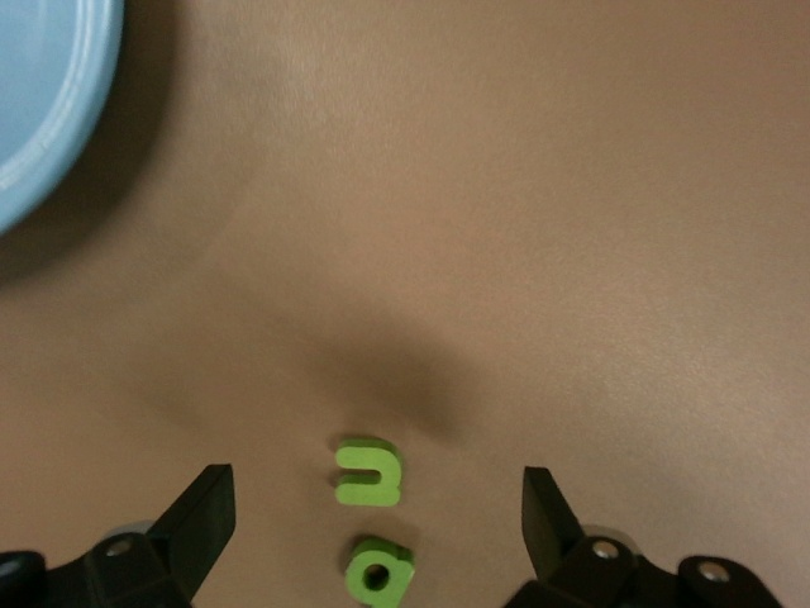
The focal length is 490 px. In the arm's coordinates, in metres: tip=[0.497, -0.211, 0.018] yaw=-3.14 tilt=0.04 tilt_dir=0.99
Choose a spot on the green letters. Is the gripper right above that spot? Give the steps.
Green letters: pixel (368, 473)
Going straight down, the gripper lands at: (382, 471)
Error right in the image ≈ -0.006 m
Error up in the image ≈ -0.003 m
Image right, in the arm's axes = (cos(yaw), sin(yaw)) = (cos(-3.14), sin(-3.14)) = (-1.000, -0.002)
Image up, in the arm's axes = (-sin(yaw), cos(yaw)) = (0.002, -1.000)
Move = error right × image right + error up × image up = -0.006 × (-1.000, -0.002) + (-0.003) × (0.002, -1.000) = (0.006, 0.003) m
New position = tip + move = (0.497, -0.211) + (0.006, 0.003) = (0.503, -0.208) m
Length of the move = √(0.006² + 0.003²) = 0.007 m
Lined up (within 0.02 m)? 0.007 < 0.02, so yes
